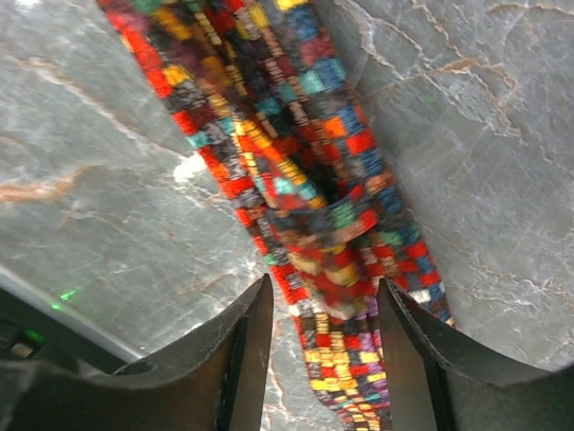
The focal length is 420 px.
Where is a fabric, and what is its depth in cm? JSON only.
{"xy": [235, 53], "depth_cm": 12.7}
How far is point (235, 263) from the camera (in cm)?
17.4
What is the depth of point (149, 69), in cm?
12.3
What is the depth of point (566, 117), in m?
0.142
